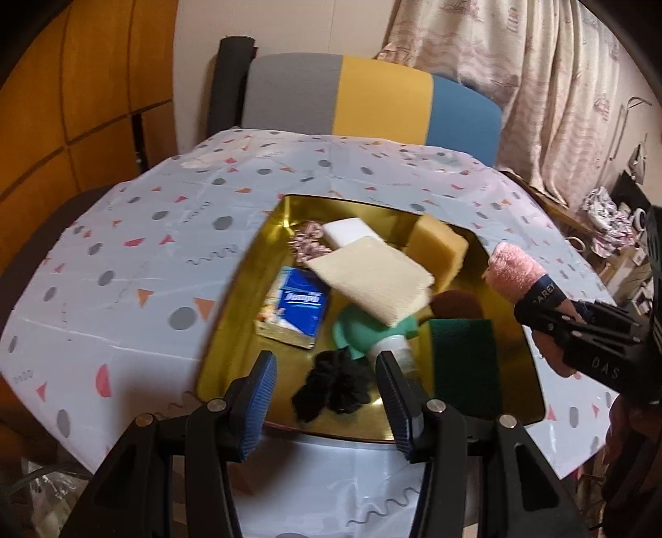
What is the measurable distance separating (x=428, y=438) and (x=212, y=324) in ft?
0.727

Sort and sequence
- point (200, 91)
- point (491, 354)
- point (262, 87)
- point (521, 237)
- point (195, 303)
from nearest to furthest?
point (491, 354) → point (195, 303) → point (521, 237) → point (262, 87) → point (200, 91)

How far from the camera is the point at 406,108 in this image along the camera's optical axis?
0.793 m

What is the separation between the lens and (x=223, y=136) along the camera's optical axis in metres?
0.714

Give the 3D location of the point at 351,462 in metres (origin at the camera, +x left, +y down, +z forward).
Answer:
(-0.020, 0.132, 0.160)

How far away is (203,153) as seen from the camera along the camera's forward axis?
616 millimetres

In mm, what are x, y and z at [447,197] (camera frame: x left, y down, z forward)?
(-294, -220, 536)

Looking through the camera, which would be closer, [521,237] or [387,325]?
[387,325]

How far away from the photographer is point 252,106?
0.813m

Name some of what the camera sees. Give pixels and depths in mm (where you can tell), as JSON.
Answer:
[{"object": "white bottle", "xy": [393, 349]}, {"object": "black scrunchie", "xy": [335, 387], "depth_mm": 166}, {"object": "tray", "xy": [231, 331], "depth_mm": 198}, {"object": "yellow sponge", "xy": [438, 248], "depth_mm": 277}, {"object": "blue tissue pack", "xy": [300, 304], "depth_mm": 222}, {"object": "cream cloth", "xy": [372, 283], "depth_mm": 215}]

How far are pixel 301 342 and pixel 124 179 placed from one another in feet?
3.752

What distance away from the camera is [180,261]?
28.8 cm

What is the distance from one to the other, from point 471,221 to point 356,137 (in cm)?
64.7

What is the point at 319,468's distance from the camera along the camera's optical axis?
15.5 cm

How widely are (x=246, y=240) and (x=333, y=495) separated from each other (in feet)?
1.001

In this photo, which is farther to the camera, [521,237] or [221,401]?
[521,237]

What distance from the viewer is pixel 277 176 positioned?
476mm

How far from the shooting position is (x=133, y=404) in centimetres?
16.1
